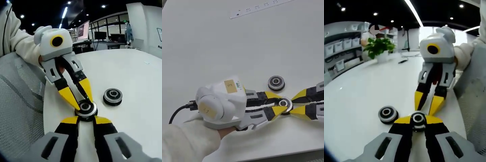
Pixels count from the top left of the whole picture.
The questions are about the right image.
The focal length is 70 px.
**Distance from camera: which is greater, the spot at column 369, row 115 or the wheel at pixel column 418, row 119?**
Probably the spot at column 369, row 115.

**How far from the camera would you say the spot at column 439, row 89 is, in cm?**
12.8 cm from the camera.

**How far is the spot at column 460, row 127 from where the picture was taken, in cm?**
8.7 cm from the camera.

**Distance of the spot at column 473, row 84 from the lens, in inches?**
I'd say 5.6 in.

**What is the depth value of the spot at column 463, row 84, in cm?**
Approximately 18.2 cm.

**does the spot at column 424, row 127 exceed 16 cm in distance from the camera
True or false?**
False.

